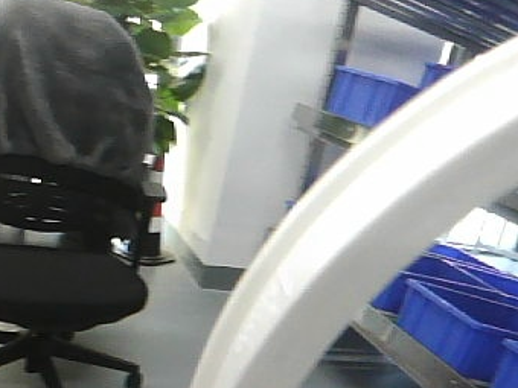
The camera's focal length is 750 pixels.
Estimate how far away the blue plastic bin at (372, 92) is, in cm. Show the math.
Real size ≈ 16.2 cm
Opposite edges: (364, 124), (377, 74)
Size in pixels = sqrt((377 - 364)^2 + (124 - 74)^2) = 52 px
Distance = focal length * real size / size in pixels = 750 * 16.2 / 52 = 233.7 cm
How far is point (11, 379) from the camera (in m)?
2.24
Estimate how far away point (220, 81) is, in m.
3.19
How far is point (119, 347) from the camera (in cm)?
255.8
